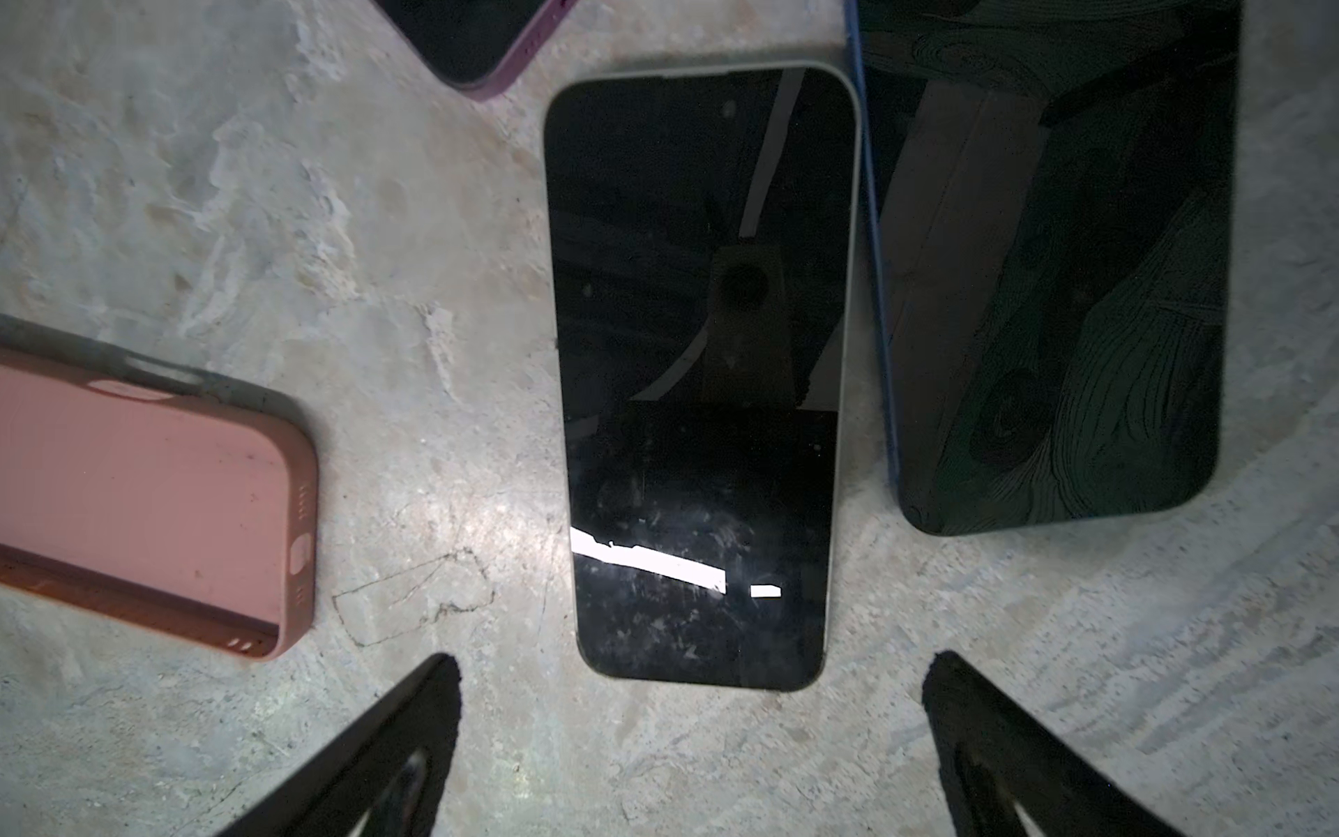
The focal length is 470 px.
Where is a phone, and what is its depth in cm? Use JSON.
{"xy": [699, 167], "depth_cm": 10.7}
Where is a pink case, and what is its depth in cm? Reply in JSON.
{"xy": [155, 489], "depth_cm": 14.9}
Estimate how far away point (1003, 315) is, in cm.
10.7
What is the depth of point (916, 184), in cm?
10.4
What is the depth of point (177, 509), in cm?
14.9
